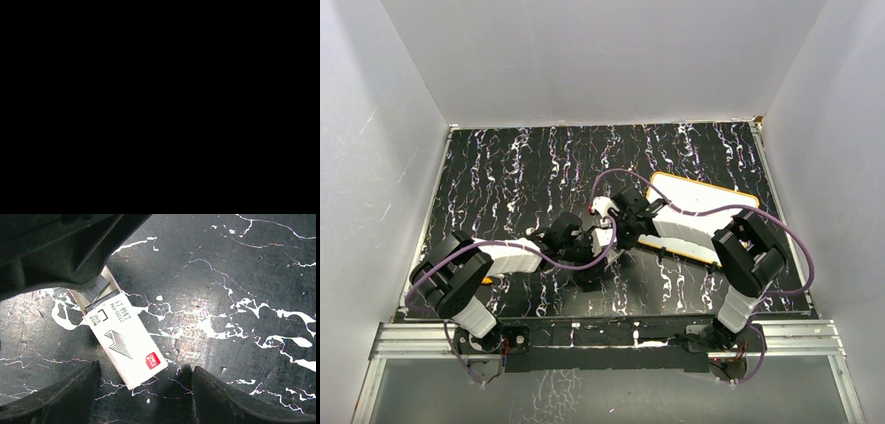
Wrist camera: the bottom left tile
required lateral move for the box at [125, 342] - left
